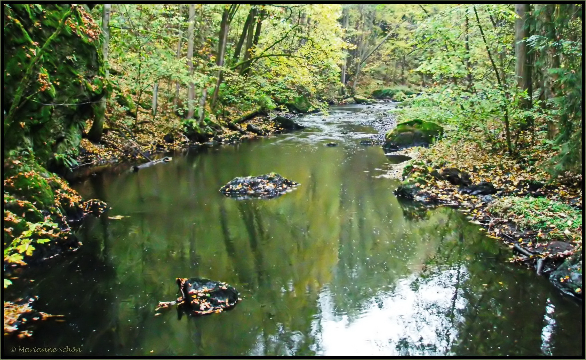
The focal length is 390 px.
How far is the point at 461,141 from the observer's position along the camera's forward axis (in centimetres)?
1519

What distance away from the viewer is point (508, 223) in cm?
832

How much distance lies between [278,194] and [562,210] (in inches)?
277

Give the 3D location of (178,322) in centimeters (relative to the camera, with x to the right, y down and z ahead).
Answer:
(-156, 194, 538)

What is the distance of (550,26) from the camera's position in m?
9.24

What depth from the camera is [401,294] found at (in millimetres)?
6188

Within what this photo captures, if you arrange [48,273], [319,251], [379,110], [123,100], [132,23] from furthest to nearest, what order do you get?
[379,110] > [123,100] > [132,23] > [319,251] > [48,273]

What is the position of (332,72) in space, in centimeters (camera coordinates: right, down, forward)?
(195, -536, 1962)

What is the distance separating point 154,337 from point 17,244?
9.45 ft

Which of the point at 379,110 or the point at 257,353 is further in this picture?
the point at 379,110

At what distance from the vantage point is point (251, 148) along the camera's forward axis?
1936 centimetres

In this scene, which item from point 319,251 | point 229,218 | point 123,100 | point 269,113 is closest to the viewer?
point 319,251

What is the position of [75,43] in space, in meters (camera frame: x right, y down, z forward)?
(-5.57, -3.48, 10.09)

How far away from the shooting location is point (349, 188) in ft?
40.5

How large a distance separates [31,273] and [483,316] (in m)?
7.16

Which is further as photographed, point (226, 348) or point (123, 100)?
point (123, 100)

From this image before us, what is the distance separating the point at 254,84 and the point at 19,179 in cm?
1646

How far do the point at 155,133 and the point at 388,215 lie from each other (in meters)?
13.8

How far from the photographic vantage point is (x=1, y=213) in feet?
16.5

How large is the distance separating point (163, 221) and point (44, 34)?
16.1ft

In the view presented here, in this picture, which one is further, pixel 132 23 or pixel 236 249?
pixel 132 23

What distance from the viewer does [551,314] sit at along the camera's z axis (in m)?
5.45

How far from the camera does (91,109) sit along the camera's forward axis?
11516mm
